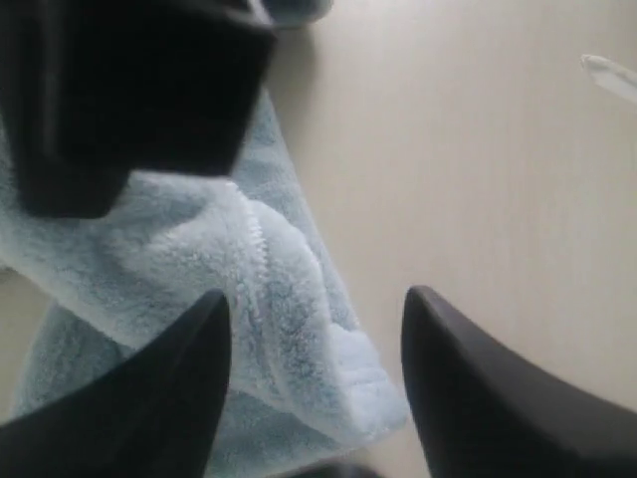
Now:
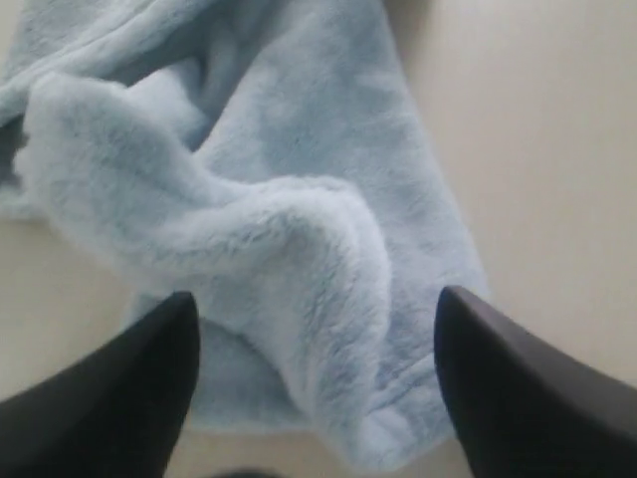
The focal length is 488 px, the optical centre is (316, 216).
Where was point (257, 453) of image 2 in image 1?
out of view
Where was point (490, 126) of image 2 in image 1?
[371, 199]
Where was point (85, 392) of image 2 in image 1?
on the gripper
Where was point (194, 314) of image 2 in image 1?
on the gripper
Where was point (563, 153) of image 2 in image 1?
[433, 225]
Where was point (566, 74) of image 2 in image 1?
[436, 151]
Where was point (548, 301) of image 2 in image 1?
hidden
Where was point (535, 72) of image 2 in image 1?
[410, 149]
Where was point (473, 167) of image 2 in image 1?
[356, 238]
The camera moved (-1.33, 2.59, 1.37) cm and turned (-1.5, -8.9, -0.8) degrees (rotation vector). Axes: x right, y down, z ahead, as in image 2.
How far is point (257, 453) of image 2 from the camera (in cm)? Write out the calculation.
In image 1: out of view, so can't triangulate
Depth ≈ 18.3 cm
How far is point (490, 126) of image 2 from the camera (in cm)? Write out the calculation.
In image 1: (371, 199)
Lens distortion: small
Corrected for the turn = (371, 199) rotated by (1.5, 8.9, 0.8) degrees = (450, 187)
Parallax in y = 187 - 126 = 61 px
Pixels from centre = 187 - 216 = -29 px
Depth = (focal length * move down - pixels from centre * move ahead) / parallax = (488 * 2.59 - (-29) * 1.37) / 61 = (1263.92 - (-39.73)) / 61 = 1303.65 / 61 = 21.4 cm
